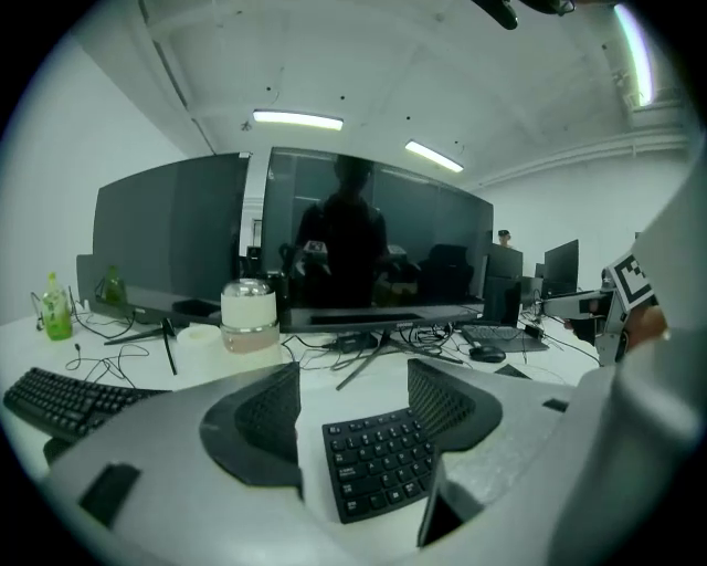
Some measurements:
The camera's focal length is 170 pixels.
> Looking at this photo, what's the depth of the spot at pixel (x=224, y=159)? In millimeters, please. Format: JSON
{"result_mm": 245}
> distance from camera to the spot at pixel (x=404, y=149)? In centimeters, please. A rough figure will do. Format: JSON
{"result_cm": 270}
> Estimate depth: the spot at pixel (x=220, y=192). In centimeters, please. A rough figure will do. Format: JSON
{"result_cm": 26}
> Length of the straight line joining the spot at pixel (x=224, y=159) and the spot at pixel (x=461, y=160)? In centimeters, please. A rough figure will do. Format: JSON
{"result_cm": 420}
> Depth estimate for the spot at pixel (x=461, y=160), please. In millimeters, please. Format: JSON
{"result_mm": 2702}
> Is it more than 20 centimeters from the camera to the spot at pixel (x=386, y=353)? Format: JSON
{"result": true}
